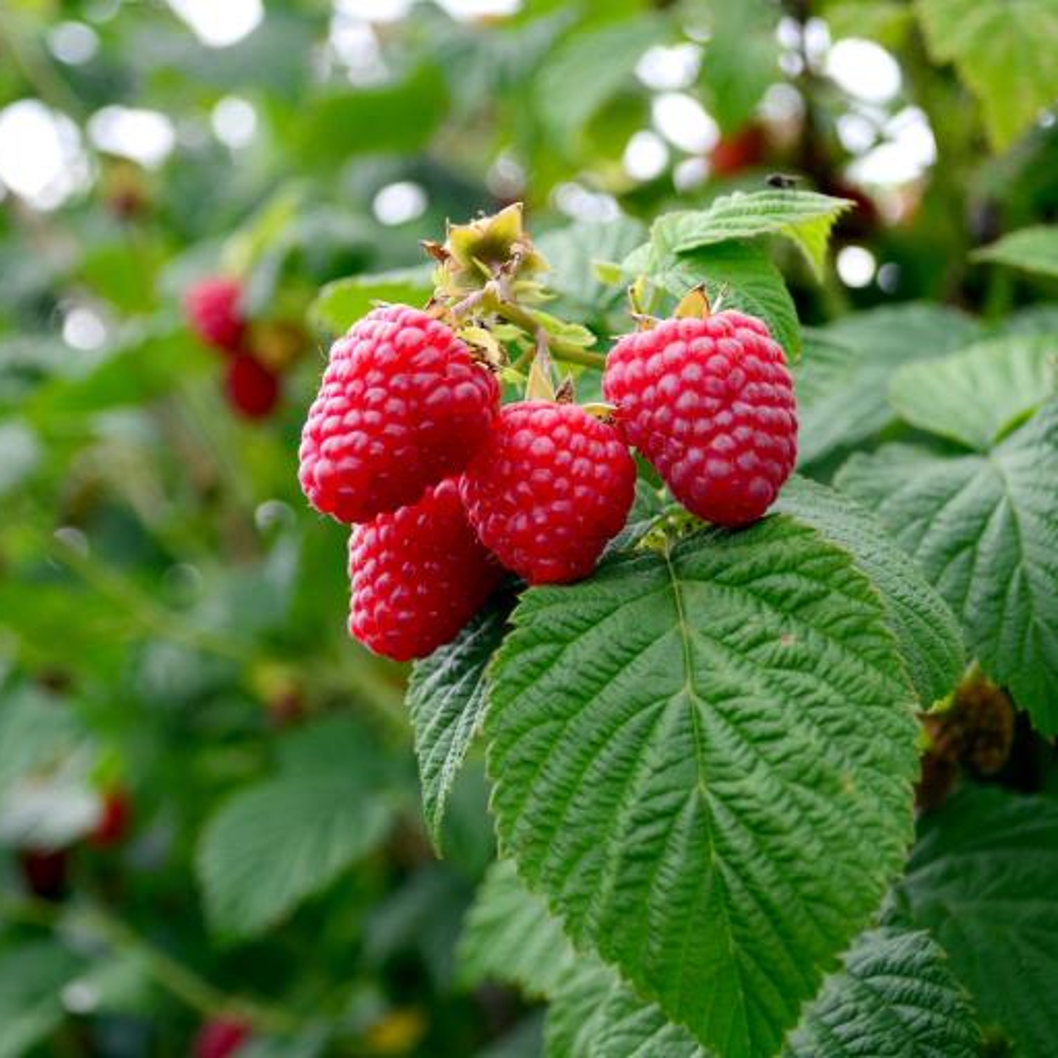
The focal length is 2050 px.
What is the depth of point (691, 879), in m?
0.213
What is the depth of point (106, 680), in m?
0.549
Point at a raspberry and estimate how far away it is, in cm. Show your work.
Location: (393, 414)
Endpoints: (325, 513), (451, 331)
Size in pixels = √((451 − 325)² + (513 − 331)²) = 221 px
Real size ≈ 2.5 cm
Distance from the camera = focal length × real size / size in pixels = 2050 × 2.5 / 221 = 23.2 cm
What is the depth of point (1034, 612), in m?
0.246
